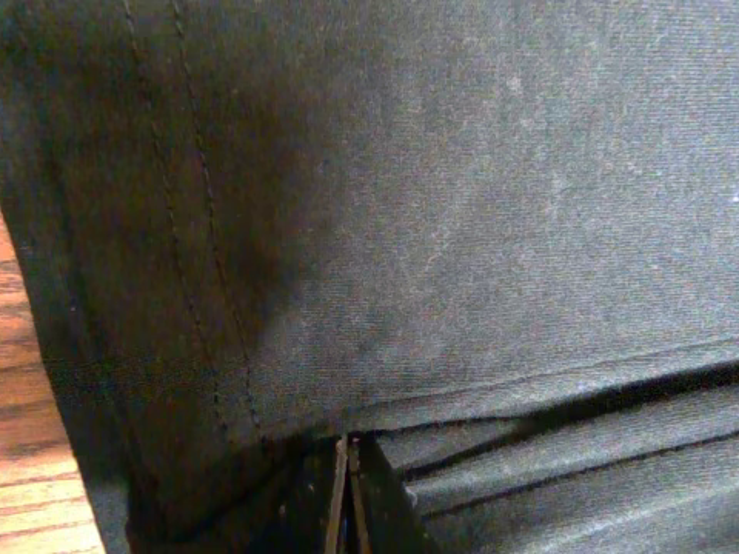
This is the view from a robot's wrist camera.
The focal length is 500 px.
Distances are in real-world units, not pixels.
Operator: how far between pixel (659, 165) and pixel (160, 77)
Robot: ~0.093 m.
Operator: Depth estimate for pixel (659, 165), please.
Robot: ~0.100 m.
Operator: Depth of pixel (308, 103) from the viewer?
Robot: ~0.082 m.
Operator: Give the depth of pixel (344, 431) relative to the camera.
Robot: ~0.099 m.
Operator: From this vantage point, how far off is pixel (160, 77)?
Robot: ~0.076 m.
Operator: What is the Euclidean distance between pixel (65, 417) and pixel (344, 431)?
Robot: ~0.051 m.
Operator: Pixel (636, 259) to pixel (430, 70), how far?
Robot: ~0.058 m.
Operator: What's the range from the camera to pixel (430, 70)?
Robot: ~0.084 m.
